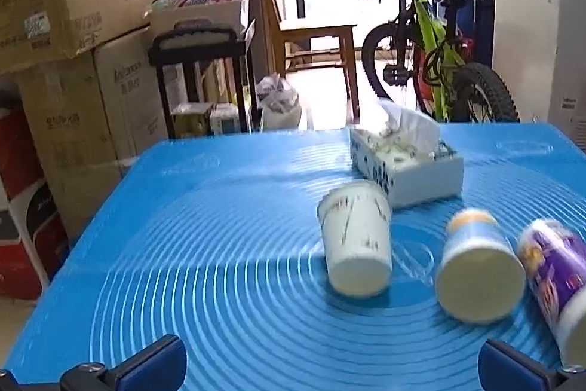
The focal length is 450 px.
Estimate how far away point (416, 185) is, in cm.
47.6
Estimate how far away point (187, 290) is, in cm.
39.0
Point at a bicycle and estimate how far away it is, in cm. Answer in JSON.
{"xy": [465, 90], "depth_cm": 98.1}
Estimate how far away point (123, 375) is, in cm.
10.3
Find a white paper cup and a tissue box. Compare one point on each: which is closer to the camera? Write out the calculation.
White paper cup: pixel (352, 211), depth ≈ 37.1 cm
Tissue box: pixel (409, 176), depth ≈ 46.7 cm
Comparison: 37.1 < 46.7
Closer to the camera: white paper cup
